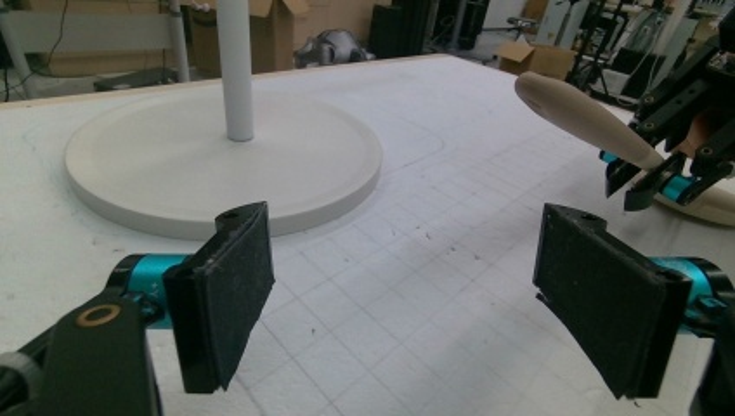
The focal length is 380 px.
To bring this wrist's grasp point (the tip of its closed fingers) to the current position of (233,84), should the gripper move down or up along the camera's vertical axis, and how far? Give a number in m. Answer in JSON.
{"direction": "up", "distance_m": 0.090}

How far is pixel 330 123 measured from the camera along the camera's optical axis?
32.1 centimetres

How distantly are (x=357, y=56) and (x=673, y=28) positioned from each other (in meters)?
2.307

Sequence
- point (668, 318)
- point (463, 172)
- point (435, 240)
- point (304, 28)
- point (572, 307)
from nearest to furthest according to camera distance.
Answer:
point (668, 318), point (572, 307), point (435, 240), point (463, 172), point (304, 28)

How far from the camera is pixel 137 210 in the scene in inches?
7.69

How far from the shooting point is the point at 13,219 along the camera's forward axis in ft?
0.639

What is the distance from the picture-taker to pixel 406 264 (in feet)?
0.674

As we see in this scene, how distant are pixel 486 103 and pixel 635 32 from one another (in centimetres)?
326.2

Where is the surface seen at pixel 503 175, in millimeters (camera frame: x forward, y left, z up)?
(309, -112, 26)

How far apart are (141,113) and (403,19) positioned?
2378mm

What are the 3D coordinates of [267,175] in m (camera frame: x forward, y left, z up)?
(0.241, 0.064, 0.021)

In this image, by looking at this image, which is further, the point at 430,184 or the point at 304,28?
the point at 304,28

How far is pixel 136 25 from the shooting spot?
1.579 metres

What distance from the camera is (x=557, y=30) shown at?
9.756ft

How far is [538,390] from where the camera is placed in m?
0.153

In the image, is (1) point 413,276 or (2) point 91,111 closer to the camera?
(1) point 413,276

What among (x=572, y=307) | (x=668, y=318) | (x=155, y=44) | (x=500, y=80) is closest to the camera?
(x=668, y=318)

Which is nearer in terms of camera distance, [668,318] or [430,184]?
[668,318]

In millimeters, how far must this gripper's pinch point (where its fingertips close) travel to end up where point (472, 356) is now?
83

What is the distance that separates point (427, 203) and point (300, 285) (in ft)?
0.370

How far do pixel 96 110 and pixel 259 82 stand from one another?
16.3 centimetres

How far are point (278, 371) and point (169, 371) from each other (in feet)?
0.127

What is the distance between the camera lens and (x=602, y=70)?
2.897 metres

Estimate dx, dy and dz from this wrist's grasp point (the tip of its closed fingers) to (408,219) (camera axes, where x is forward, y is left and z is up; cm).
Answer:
(12.7, -1.6, 0.0)

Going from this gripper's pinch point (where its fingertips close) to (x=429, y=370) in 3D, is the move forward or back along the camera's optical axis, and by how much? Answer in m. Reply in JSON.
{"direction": "forward", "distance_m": 0.041}

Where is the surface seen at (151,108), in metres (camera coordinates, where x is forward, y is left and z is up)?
(0.306, 0.177, 0.082)

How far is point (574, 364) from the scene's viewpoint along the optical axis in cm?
16.5
